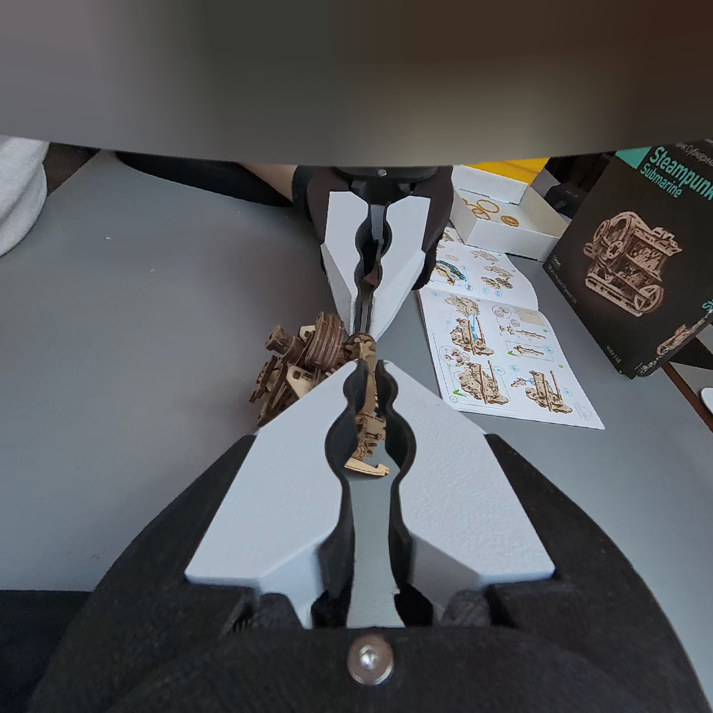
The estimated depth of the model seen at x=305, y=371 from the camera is 18.3 cm.
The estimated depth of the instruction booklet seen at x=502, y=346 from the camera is 33.6 cm.
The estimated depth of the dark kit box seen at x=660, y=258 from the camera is 33.5 cm.
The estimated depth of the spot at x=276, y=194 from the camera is 40.8 cm.
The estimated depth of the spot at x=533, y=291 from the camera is 41.3 cm.
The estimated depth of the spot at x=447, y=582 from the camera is 6.3 cm.
